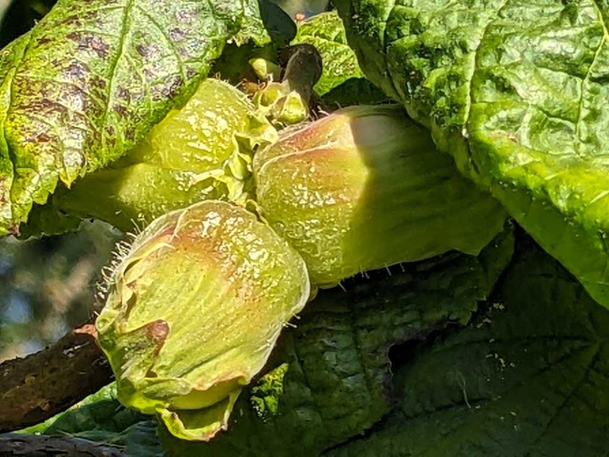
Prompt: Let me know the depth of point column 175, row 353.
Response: approximately 266 millimeters

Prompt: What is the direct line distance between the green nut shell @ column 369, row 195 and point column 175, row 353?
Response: approximately 37 millimeters

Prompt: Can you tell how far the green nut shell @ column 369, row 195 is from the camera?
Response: approximately 280 millimeters

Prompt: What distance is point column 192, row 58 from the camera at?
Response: approximately 287 millimeters

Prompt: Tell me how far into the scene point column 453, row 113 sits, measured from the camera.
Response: approximately 264 millimeters

